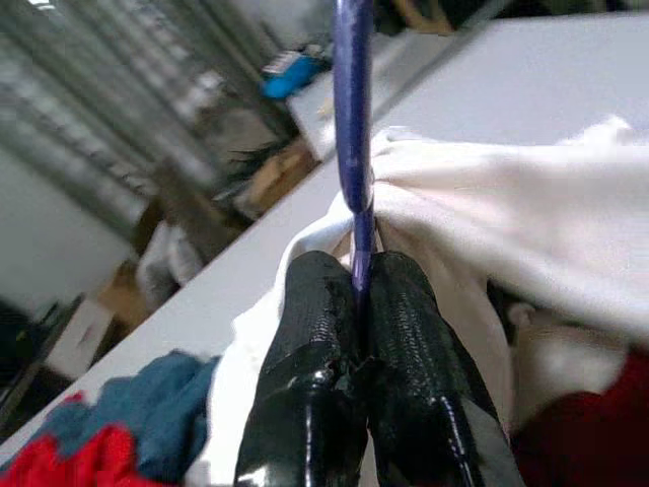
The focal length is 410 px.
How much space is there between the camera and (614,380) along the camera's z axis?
205 millimetres

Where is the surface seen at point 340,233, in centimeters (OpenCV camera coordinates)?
(0.4, -0.2, 10.8)

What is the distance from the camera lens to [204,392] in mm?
478

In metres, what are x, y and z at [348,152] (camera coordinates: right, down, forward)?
(0.004, -0.015, 0.070)

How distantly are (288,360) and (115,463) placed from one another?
482 millimetres

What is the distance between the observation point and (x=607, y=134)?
0.37 meters

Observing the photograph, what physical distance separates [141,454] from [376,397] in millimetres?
466

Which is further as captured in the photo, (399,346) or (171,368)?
(171,368)

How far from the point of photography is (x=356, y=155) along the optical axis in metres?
0.07

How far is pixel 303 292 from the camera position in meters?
0.08

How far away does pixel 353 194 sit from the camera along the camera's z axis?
7.6cm

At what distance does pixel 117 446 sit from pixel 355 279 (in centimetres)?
50.1

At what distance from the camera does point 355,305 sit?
7.6 cm

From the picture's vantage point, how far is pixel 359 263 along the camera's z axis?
0.08 m

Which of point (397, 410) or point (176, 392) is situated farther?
point (176, 392)

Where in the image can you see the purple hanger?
(354, 112)

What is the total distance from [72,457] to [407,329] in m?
0.55

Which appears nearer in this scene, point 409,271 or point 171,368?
point 409,271
